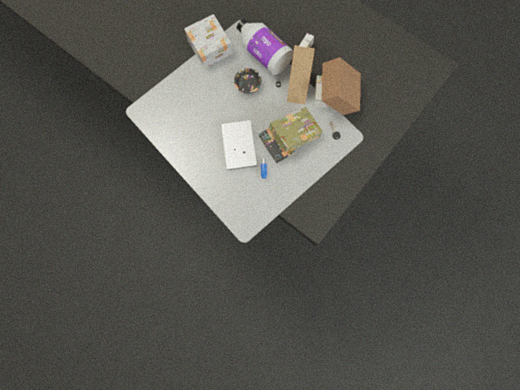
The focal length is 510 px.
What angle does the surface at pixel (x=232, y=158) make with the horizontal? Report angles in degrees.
0 deg.

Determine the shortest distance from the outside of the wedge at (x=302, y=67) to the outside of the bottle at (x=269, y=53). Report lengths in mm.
14 millimetres.

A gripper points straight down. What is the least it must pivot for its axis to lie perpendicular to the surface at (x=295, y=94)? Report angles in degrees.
50 deg.

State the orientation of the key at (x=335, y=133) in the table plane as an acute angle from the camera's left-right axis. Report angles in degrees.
72 deg.

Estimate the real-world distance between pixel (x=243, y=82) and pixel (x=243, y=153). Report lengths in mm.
178 millimetres.

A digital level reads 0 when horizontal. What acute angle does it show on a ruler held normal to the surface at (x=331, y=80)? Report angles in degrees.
50 deg.

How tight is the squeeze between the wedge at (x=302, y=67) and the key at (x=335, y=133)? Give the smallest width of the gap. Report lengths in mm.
70 millimetres.

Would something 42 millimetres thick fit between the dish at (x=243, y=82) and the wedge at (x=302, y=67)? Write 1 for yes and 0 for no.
1

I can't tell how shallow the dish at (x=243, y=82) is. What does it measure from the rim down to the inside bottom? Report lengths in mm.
13 millimetres.

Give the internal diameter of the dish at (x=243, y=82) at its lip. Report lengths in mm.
56 millimetres.

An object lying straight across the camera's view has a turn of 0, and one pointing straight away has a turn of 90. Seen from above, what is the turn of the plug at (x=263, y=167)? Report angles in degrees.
90 deg.

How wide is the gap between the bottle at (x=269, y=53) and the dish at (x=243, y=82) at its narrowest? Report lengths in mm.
19 millimetres.

